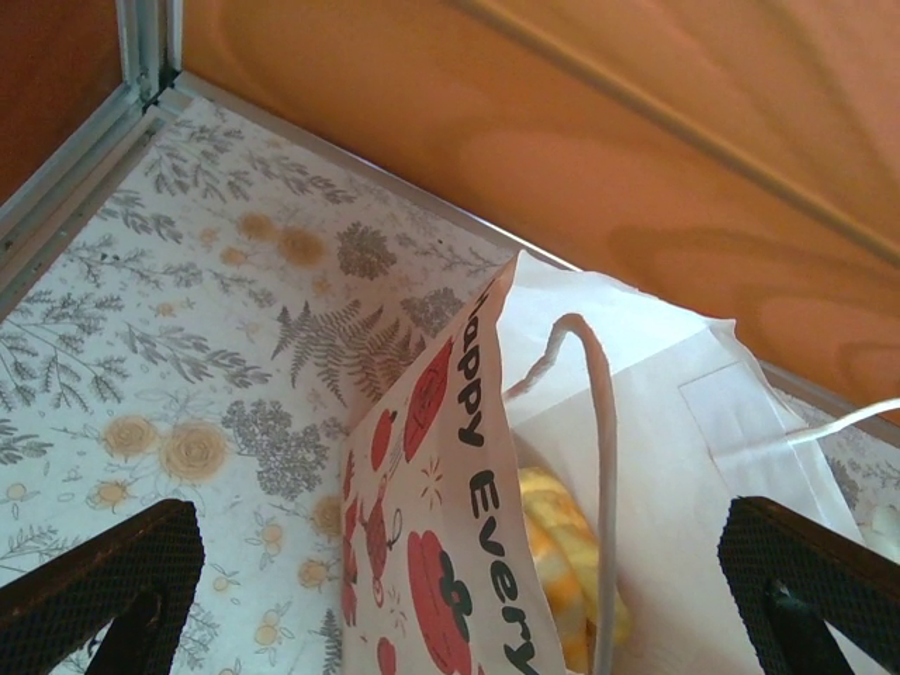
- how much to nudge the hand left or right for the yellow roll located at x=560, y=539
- 5.8 centimetres to the right
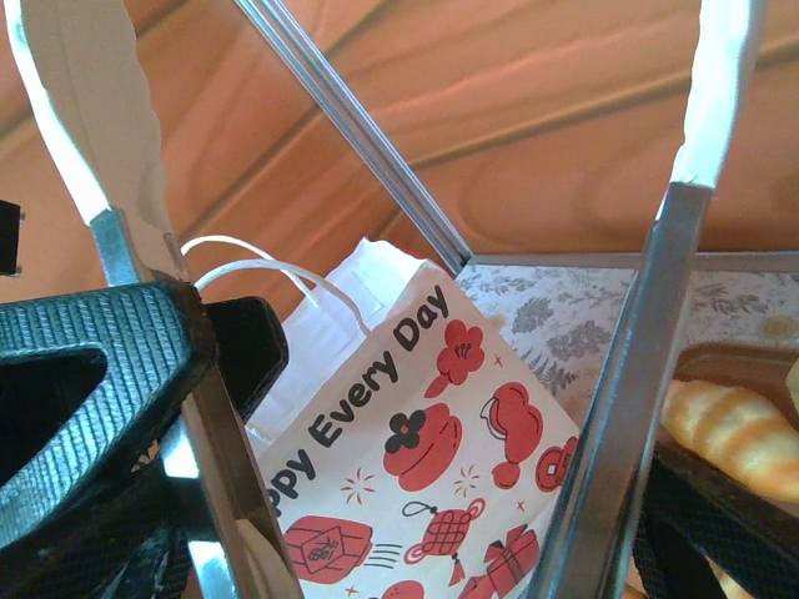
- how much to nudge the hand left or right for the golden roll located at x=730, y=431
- 22.7 centimetres to the right
